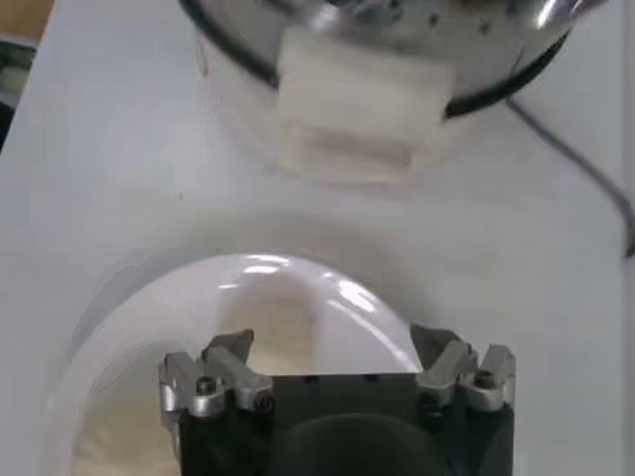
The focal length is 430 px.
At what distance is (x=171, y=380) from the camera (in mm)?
165

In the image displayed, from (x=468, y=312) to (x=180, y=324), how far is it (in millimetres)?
254

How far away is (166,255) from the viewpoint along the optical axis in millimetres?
371

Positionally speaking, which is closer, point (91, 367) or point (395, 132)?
point (395, 132)

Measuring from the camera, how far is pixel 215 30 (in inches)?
9.65

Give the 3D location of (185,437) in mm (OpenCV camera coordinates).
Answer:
(-43, 64, 136)

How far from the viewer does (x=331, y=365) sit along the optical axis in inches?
14.12

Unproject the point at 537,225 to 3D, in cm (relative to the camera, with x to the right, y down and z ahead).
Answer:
(21.8, -1.2, 41.7)

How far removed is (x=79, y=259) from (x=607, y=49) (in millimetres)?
589

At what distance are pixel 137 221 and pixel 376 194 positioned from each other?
218 mm

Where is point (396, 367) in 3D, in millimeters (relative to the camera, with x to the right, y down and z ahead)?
(67, 110, 357)

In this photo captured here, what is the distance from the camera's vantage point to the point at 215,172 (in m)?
0.39

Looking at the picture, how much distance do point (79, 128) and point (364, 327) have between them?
0.31 meters

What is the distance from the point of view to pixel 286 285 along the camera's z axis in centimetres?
35.7

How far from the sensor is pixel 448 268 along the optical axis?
0.40m

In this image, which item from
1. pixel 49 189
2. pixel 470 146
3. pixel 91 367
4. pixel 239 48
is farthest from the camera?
pixel 470 146

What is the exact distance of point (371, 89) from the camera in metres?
0.20

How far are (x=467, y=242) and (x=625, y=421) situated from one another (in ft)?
0.71

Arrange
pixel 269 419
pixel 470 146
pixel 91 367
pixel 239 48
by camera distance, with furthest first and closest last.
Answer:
pixel 470 146
pixel 91 367
pixel 239 48
pixel 269 419

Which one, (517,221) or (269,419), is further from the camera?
(517,221)

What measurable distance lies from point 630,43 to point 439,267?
360 mm

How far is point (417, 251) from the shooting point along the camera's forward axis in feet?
1.30

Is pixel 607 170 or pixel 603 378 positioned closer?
pixel 603 378
